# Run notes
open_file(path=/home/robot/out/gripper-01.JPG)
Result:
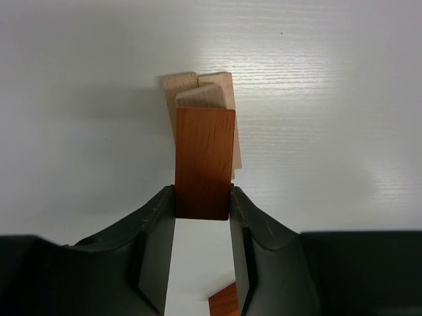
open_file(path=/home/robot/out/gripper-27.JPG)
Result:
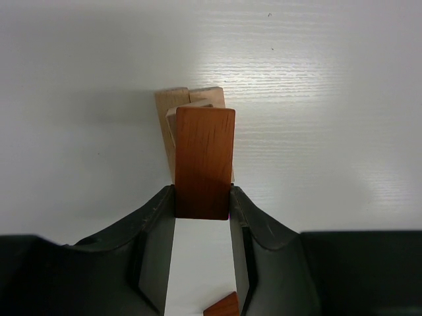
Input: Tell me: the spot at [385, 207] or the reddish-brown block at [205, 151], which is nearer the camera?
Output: The reddish-brown block at [205, 151].
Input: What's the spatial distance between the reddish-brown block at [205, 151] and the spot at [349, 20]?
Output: 6.3 in.
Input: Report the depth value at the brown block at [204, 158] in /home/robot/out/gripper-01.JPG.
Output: 5.2 in.
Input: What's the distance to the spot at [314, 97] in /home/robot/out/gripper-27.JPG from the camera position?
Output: 8.2 in.
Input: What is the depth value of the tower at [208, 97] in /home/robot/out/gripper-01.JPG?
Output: 6.2 in.
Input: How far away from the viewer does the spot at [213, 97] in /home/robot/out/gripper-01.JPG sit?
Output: 6.2 in.
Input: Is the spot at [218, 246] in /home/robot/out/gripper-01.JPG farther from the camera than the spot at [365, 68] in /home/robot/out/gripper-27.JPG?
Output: Yes.
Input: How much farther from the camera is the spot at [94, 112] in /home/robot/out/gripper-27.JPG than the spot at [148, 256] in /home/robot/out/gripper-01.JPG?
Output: 4.2 in.
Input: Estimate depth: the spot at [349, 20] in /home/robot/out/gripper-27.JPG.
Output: 7.6 in.
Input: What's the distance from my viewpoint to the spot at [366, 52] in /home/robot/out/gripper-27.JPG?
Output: 7.9 in.
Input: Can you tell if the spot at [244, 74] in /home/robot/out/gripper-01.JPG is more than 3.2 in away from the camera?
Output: Yes.
